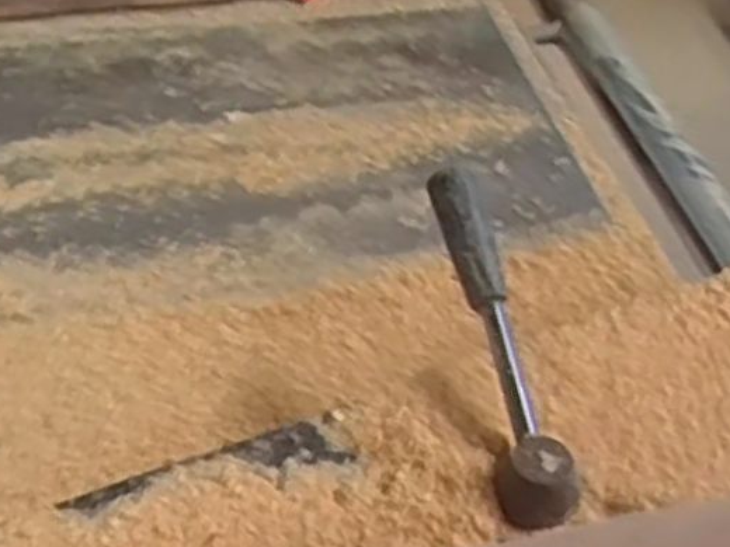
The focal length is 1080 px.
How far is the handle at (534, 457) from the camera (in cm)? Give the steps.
Endpoints: (458, 170), (548, 529)
Actual span ~ 15.6 cm
Span in the image = sqrt((548 - 458)**2 + (529 - 170)**2) = 370 px
Distance from the camera = focal length * actual span / span in the image = 1080 * 15.6 / 370 = 45.5 cm
